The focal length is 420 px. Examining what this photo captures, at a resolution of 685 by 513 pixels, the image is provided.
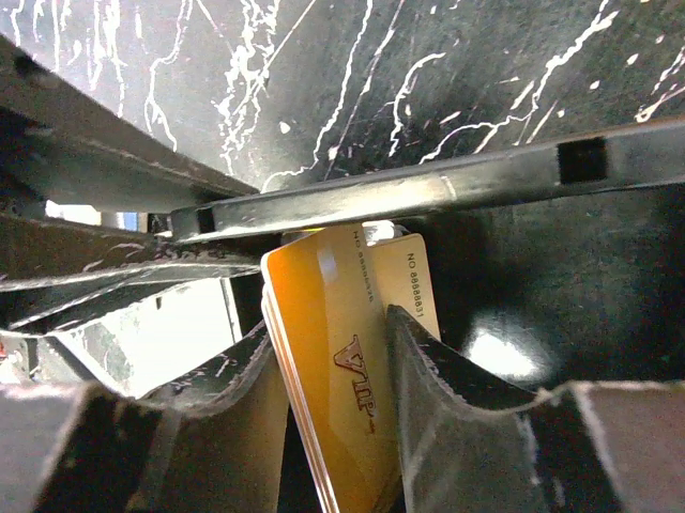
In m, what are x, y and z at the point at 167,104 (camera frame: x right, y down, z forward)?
(-0.094, -0.083, 0.219)

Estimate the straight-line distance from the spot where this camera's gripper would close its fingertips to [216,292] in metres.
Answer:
0.13

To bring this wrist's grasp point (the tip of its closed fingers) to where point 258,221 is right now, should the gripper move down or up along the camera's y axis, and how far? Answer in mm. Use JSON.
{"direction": "up", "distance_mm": 29}

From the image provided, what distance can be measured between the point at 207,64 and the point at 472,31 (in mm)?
125

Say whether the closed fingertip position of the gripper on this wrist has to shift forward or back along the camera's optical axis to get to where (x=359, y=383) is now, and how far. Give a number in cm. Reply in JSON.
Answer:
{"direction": "back", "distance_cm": 2.2}

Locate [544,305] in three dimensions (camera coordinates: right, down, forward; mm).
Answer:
(72, 16, 153)

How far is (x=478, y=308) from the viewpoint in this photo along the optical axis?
0.17 m

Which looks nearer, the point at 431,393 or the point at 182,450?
the point at 182,450

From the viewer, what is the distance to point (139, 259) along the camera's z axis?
119 millimetres

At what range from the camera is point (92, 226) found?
0.11 metres

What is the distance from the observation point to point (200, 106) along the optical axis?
208mm

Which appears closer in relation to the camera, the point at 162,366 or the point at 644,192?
the point at 644,192

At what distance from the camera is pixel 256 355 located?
0.10 metres

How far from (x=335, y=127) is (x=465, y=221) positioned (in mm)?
65

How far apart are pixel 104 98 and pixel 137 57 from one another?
0.140ft

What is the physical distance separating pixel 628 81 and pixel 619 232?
4.5cm

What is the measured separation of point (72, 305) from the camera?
0.13 metres

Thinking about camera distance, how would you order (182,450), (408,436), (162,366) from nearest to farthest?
(182,450)
(408,436)
(162,366)

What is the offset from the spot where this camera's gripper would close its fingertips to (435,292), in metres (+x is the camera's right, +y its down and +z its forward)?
(0.038, -0.006, 0.025)

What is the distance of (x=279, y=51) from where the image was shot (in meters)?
0.17

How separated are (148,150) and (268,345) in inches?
2.85

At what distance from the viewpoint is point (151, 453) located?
1.81 inches

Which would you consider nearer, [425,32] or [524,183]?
[524,183]

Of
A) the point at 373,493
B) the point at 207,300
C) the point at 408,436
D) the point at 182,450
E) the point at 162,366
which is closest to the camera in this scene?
the point at 182,450

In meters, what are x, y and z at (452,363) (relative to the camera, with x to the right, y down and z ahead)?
(0.023, 0.022, 0.091)

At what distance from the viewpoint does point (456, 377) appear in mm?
83

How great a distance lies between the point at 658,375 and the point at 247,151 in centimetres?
18.9
